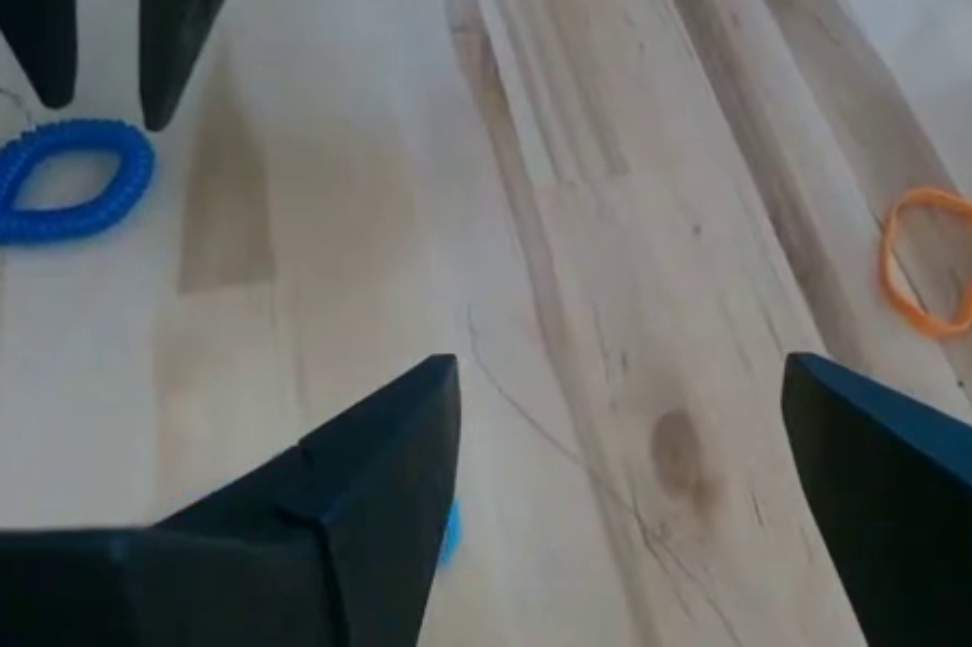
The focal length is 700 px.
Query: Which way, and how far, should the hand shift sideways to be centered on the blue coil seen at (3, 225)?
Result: The horizontal offset in the image from the tool tip to the blue coil seen at (3, 225) is 0.193 meters to the left.
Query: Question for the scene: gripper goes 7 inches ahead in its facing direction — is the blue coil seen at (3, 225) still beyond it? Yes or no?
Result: No.
